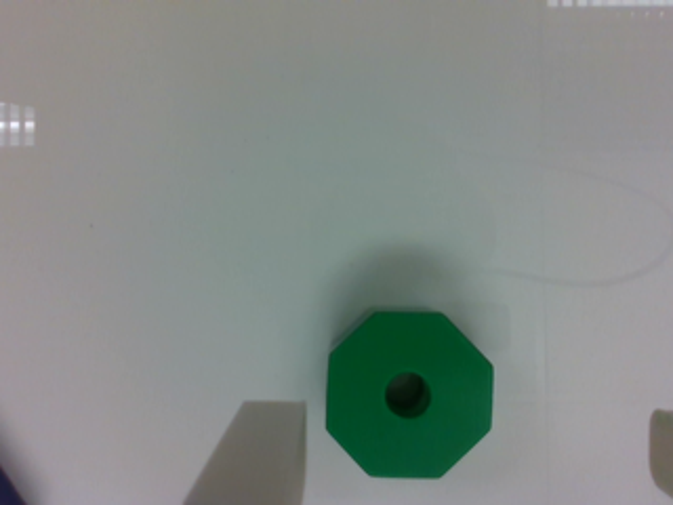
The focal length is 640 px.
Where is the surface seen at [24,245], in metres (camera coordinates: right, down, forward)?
(-0.126, -0.003, 0.261)

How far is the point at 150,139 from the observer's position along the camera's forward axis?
0.262m

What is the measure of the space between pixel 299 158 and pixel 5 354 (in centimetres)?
14.1

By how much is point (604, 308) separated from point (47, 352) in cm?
22.4

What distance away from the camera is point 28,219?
0.261 m

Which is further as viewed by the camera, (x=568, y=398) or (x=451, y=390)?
(x=568, y=398)

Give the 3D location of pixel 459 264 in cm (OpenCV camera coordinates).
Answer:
(4.9, 0.5, 26.2)

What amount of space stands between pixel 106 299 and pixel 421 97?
5.95 inches

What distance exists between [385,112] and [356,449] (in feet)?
0.432

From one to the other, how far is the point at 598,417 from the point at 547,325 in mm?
42

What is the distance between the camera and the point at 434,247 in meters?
0.262

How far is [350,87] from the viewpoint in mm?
263

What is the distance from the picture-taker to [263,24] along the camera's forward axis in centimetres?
26.3

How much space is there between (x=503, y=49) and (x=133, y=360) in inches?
7.68

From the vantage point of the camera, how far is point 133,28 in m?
0.263

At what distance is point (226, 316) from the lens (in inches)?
10.27

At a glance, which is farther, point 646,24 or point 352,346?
point 646,24

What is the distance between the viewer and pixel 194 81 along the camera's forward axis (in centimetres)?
26.2

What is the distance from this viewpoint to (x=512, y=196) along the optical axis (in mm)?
262

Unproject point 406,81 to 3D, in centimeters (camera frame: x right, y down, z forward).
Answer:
(2.8, -6.9, 26.3)

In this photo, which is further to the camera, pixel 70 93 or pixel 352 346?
pixel 70 93
